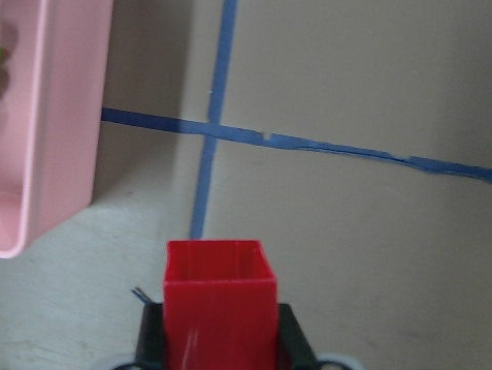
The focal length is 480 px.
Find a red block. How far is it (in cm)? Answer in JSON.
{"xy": [219, 283], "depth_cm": 13.2}
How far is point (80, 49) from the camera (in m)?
0.309
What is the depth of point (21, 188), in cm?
38.5
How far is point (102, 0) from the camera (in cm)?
33.2
